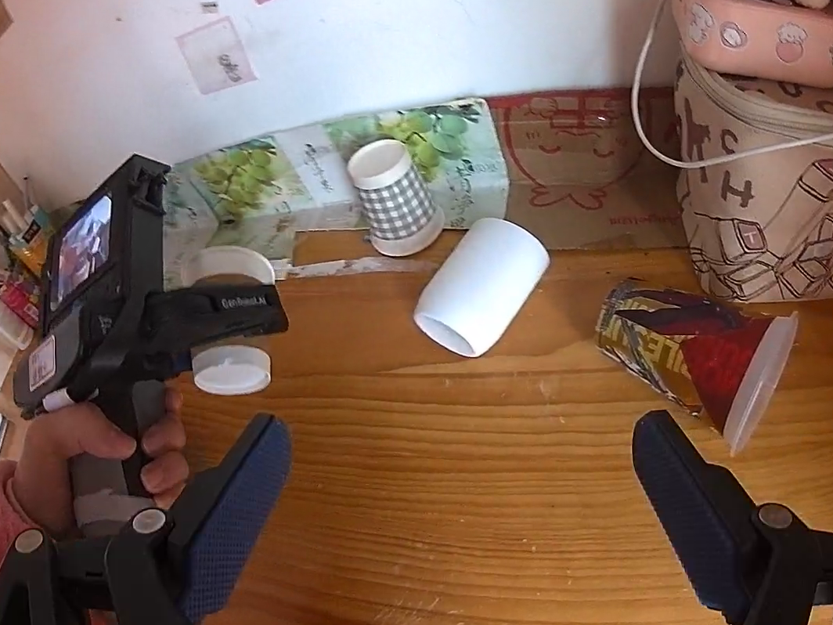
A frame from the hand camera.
9 cm wide hole, the white cup at (466, 306) pass or not
Answer:
Yes
Please tell me the depth of the white cup at (466, 306) as seen from the camera. Answer in cm.
Answer:
31.5
The white cup at (466, 306) — real length, in cm?
Answer:
10.0
